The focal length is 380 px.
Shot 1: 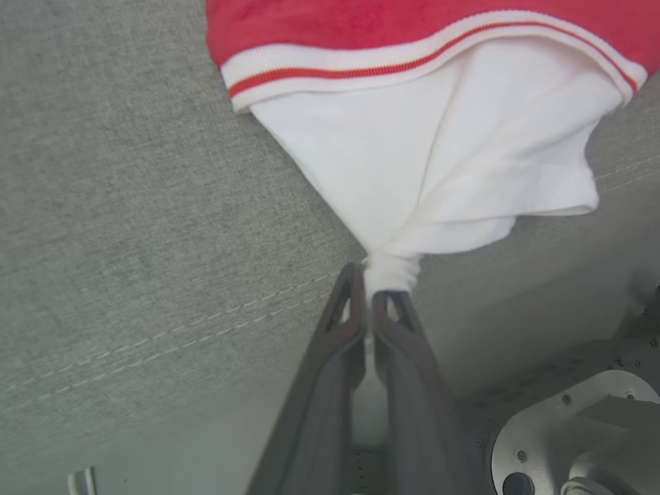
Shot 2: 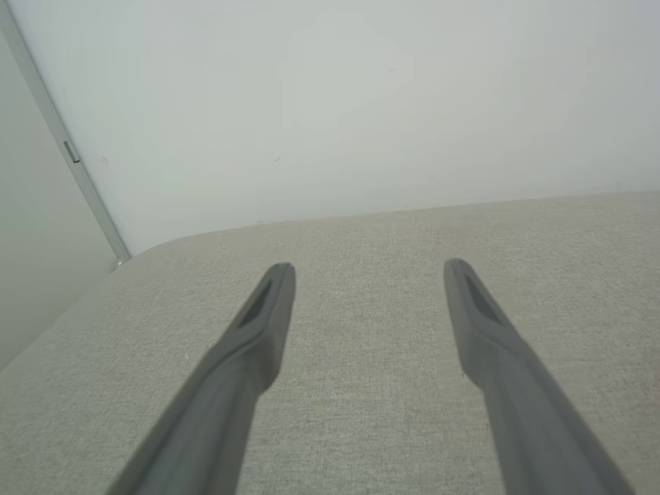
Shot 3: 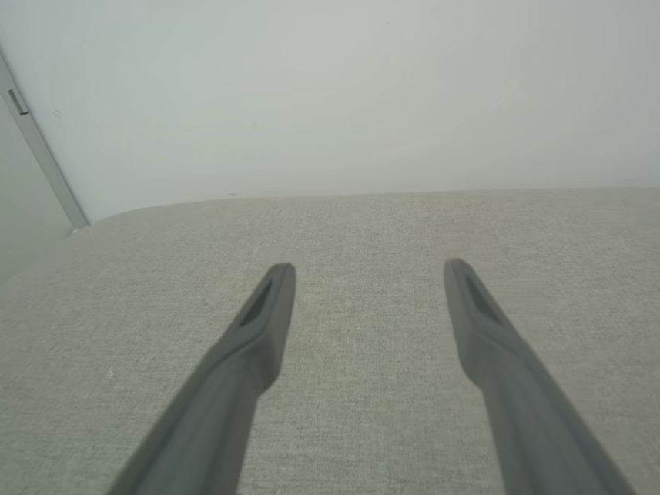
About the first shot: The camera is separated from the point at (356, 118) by 140 millimetres.
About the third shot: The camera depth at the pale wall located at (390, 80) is 516 millimetres.
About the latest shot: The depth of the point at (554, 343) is 204 millimetres.
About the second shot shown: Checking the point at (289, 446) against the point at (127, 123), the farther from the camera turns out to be the point at (127, 123).
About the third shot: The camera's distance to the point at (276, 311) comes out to 90 millimetres.
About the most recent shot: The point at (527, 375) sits 64 millimetres from the camera.
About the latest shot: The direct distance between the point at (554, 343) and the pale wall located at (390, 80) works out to 428 millimetres.
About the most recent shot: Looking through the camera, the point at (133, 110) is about 611 millimetres away.
